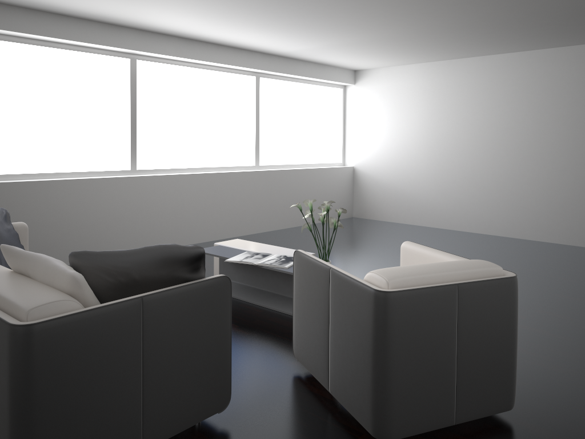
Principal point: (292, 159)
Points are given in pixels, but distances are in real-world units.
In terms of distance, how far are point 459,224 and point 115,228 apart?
4745 millimetres

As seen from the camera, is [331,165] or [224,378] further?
[331,165]

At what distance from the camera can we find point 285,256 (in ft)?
13.4

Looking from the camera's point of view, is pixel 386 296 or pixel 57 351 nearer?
pixel 57 351

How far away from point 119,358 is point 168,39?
4.63 metres

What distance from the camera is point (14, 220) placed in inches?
186

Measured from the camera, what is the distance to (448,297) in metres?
2.11

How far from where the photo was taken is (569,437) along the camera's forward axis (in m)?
2.15

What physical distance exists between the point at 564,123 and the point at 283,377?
532 cm

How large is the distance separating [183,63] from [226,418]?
4762mm

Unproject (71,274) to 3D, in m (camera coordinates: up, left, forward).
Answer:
(-0.42, 0.80, 1.83)

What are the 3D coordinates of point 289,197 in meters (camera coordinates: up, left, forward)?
(-0.57, 0.04, 7.46)

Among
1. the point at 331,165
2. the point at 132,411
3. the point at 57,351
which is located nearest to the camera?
the point at 57,351

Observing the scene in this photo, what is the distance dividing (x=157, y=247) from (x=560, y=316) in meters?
3.09

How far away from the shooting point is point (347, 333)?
2.23 m

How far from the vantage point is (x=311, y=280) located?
2.59m

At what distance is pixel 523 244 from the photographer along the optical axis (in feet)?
20.8

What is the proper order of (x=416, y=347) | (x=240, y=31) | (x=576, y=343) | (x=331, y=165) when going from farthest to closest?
1. (x=331, y=165)
2. (x=240, y=31)
3. (x=576, y=343)
4. (x=416, y=347)

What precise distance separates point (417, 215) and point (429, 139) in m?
1.18

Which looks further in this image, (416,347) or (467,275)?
(467,275)

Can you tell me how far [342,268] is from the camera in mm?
5033

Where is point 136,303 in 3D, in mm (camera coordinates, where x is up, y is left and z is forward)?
(-546, 588, 1899)

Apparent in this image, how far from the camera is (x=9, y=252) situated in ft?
6.80
